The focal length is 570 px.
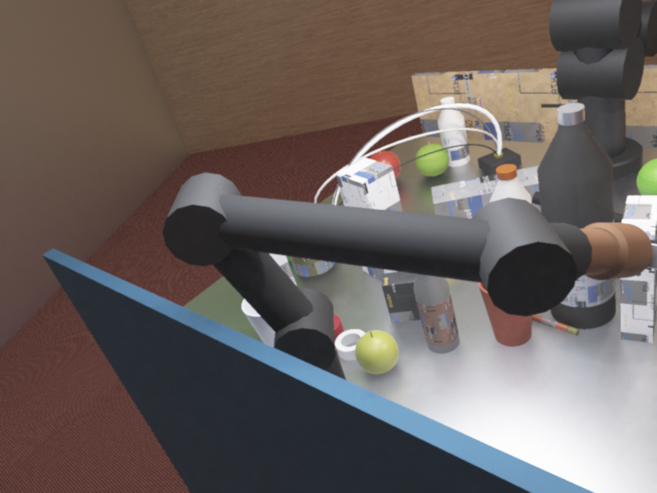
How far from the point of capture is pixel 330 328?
0.658 meters

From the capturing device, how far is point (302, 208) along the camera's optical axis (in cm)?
54.1

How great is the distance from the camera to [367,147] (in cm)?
122.8

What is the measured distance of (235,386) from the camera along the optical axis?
25.96 inches

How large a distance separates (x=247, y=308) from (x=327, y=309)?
274mm

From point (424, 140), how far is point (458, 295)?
68.3 cm

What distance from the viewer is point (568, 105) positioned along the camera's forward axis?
2.279 feet

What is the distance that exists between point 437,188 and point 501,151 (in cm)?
26.3

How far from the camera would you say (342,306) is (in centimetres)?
100.6

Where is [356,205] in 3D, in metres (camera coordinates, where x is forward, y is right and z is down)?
(0.967, 0.048, -0.070)

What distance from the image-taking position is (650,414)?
0.668 metres

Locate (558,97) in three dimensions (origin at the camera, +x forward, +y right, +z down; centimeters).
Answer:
(132.2, 53.0, -34.3)

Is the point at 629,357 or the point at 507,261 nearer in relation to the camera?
the point at 507,261

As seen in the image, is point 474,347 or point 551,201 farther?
point 474,347

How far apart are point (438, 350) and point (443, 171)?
1.904 ft

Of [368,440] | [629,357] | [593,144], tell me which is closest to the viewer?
[368,440]

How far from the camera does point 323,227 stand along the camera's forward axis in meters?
0.522

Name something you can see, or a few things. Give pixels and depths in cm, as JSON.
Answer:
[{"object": "bottle", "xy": [436, 313], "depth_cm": 80.3}, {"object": "box", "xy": [643, 285], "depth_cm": 71.3}]
